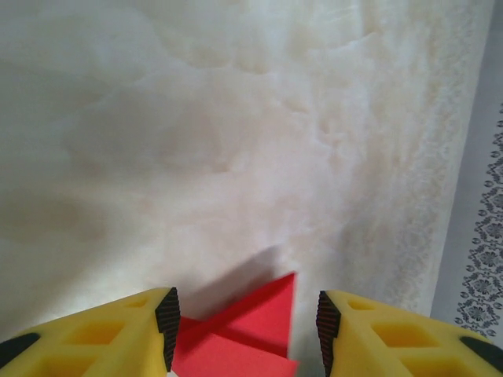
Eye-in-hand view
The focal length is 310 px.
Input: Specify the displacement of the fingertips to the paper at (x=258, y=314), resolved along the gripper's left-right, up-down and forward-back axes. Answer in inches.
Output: right: 0.2 inches, then down: 1.7 inches, then forward: 1.4 inches
